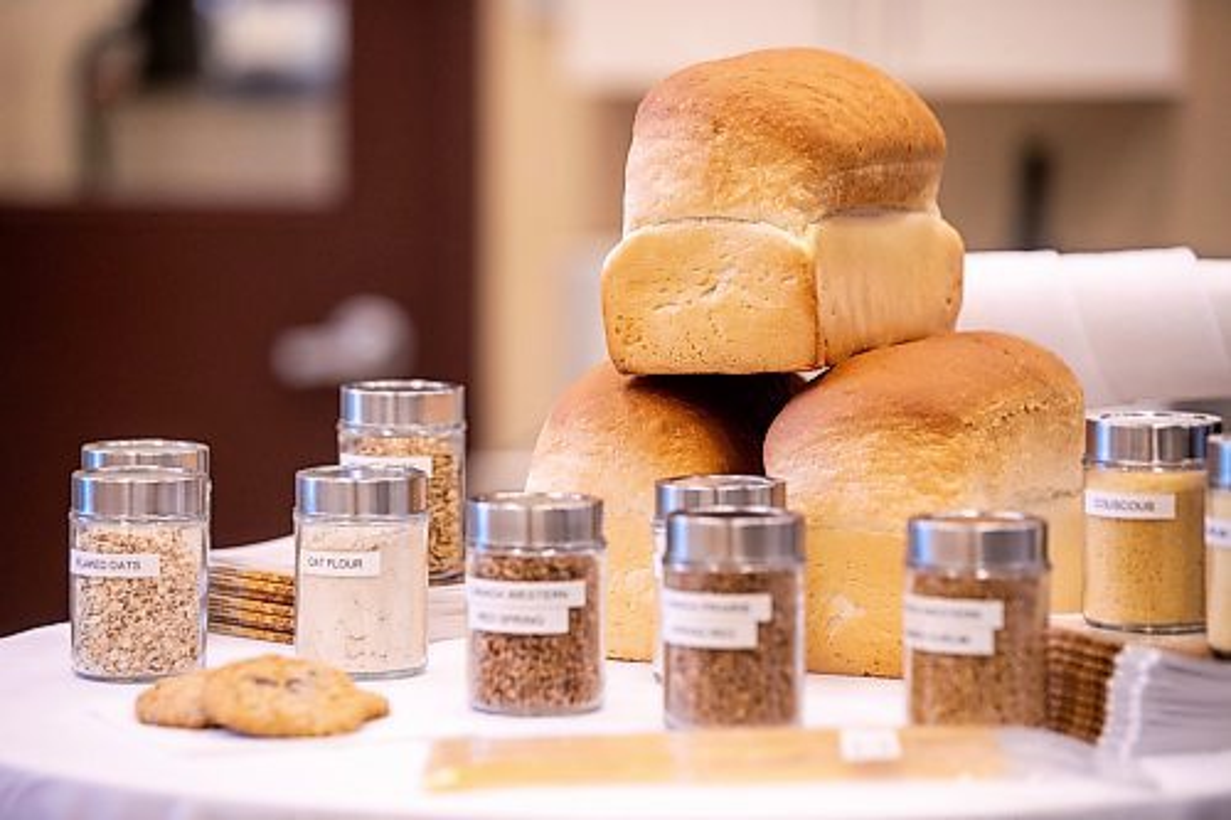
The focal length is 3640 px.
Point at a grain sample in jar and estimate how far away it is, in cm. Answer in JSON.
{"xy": [732, 619], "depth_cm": 143.5}
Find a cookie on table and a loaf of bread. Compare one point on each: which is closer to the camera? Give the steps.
Cookie on table: at (289, 698), depth: about 147.4 cm
Loaf of bread: at (779, 220), depth: about 162.9 cm
Comparison: 147.4 < 162.9
Closer to the camera: cookie on table
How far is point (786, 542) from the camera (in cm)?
144.4
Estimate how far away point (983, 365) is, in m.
1.627
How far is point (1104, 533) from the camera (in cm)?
157.3
